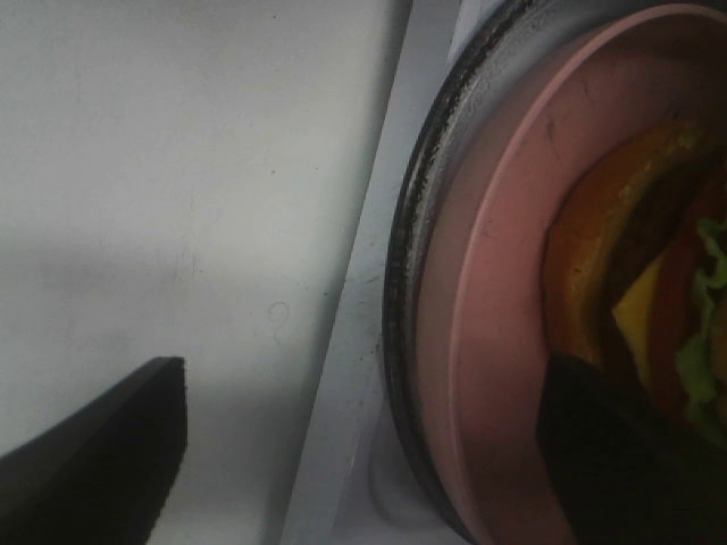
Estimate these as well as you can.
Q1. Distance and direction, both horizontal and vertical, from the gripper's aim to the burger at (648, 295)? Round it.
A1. right by 8 centimetres / up by 0 centimetres

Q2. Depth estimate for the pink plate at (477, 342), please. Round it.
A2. 19 centimetres

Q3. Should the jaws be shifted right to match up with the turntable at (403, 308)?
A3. yes

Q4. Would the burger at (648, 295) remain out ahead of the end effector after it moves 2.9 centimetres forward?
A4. yes

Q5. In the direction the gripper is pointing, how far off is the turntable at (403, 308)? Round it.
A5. 5 centimetres

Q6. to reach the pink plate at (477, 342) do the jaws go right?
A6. yes

